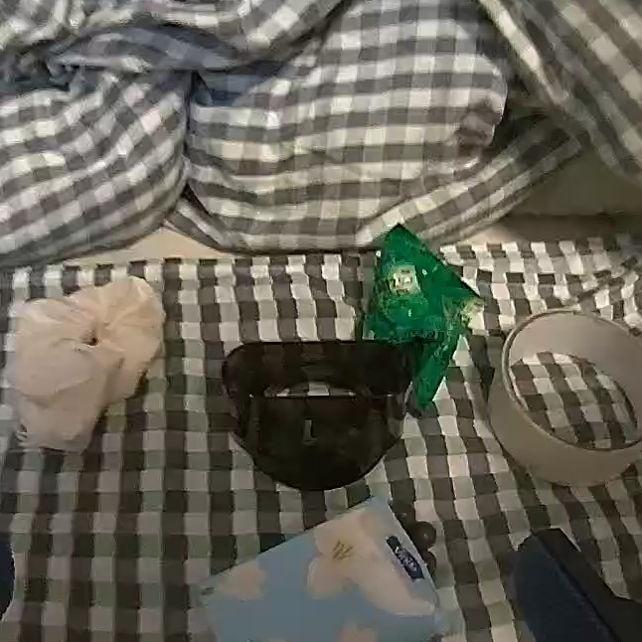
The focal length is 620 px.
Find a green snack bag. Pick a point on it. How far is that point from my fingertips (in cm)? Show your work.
Where the fingertips would meet: at (262, 518), depth ≈ 13.1 cm
Green snack bag: at (420, 302), depth ≈ 27.3 cm
Forward = object depth − fingertip depth = 27.3 − 13.1 = 14.2 cm
Right of the fingertips ≈ 7.2 cm
Down from the fingertips ≈ -6.0 cm
Straight-line distance = √(forward² + right² + down²) = √(14.2² + 7.2² + (-6.0)²) = 17.0 cm
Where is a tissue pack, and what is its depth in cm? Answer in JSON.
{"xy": [343, 598], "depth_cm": 18.9}
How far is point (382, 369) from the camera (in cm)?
23.8
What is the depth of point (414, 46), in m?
0.272
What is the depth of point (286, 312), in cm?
30.3
